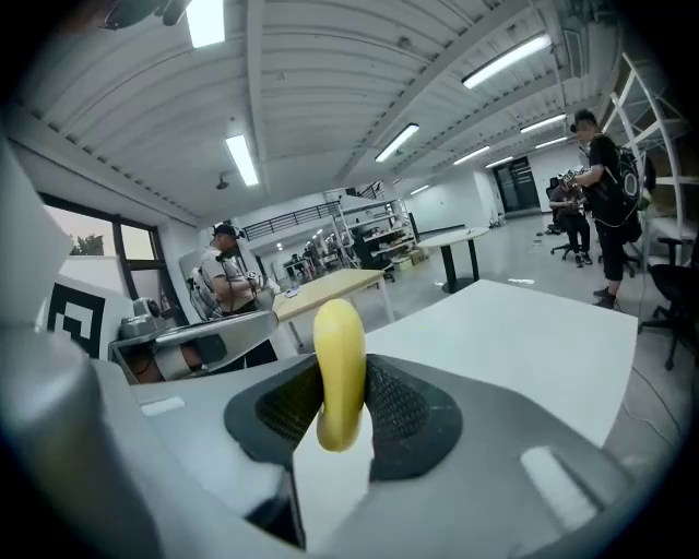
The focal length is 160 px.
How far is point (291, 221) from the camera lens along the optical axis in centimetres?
431.2

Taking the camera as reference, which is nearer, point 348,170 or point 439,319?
point 439,319

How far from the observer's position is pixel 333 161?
283.9 centimetres

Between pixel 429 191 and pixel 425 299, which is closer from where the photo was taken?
pixel 425 299

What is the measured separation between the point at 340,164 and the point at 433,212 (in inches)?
123.43

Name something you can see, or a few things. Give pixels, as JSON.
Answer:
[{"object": "soap", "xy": [338, 378]}]

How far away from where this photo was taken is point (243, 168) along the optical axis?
1.577 meters

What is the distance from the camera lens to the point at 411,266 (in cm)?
353.1

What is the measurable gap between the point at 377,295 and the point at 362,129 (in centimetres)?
270.3

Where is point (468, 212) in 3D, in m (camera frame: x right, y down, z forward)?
(3.696, -1.935, 4.263)

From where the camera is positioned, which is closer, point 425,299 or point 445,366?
point 445,366

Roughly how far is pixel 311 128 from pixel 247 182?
115.5 cm

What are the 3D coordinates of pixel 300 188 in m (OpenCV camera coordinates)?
(-1.100, -1.993, 3.457)

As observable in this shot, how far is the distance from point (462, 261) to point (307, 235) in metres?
3.834

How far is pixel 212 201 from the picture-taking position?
2.360 meters

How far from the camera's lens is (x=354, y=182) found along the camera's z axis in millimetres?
3856

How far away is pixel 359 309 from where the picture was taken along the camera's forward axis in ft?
7.928

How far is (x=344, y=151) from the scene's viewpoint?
2562mm
